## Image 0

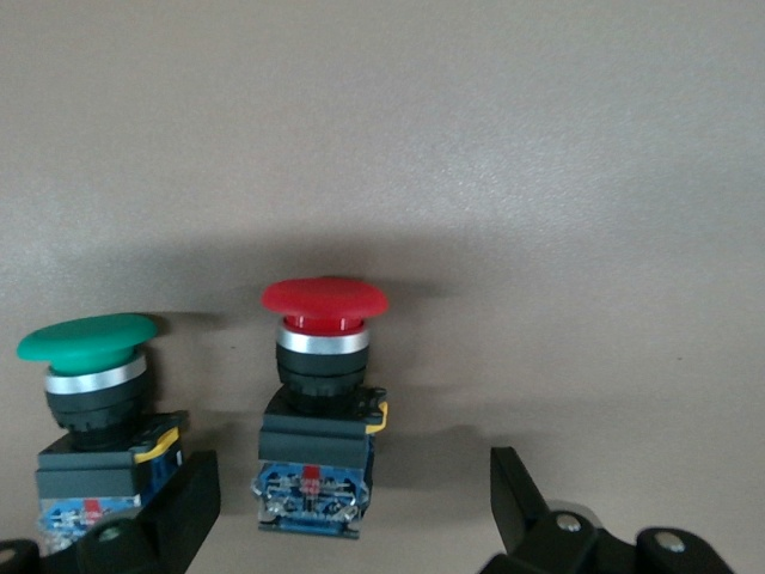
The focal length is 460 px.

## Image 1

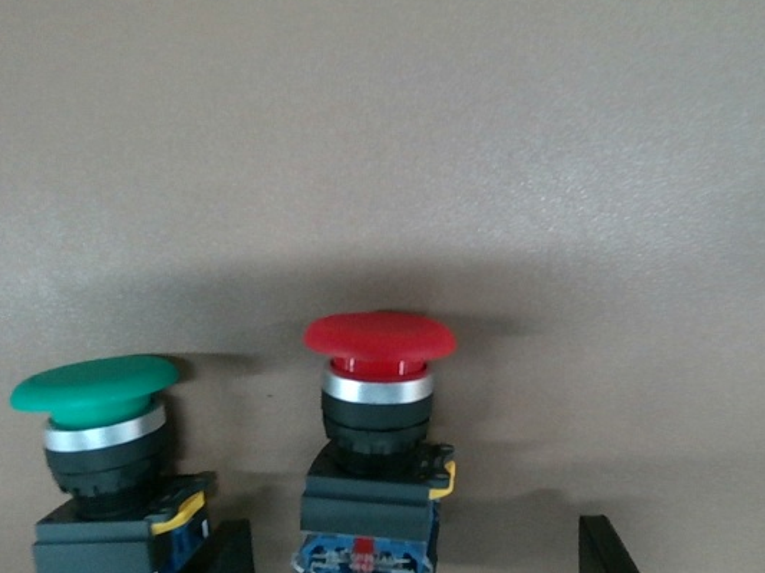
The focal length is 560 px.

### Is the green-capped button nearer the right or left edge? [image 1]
left

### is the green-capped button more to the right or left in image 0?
left

